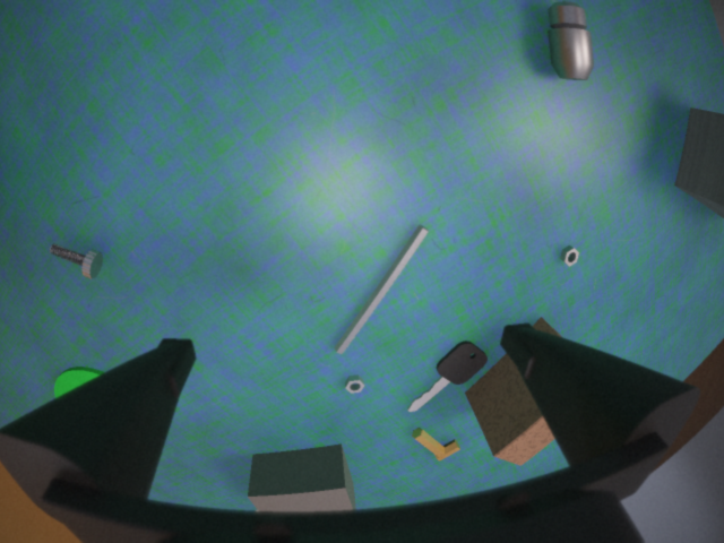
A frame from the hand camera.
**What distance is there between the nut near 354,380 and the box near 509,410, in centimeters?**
9.1 centimeters

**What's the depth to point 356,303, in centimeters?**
17.9 centimeters

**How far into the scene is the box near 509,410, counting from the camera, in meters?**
0.181 meters

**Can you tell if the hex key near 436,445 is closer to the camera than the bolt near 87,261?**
No

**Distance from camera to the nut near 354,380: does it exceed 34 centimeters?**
No

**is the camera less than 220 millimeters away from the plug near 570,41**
Yes

